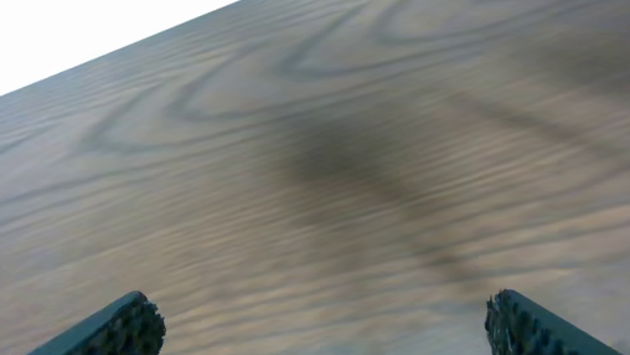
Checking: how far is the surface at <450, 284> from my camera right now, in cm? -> 28.8 cm.
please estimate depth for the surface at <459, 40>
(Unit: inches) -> 14.0 in.
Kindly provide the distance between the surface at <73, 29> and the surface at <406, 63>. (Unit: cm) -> 32.1 cm.
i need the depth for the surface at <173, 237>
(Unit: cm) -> 34.0 cm.
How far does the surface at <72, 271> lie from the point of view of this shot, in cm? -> 34.7 cm.
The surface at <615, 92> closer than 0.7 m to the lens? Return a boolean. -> True
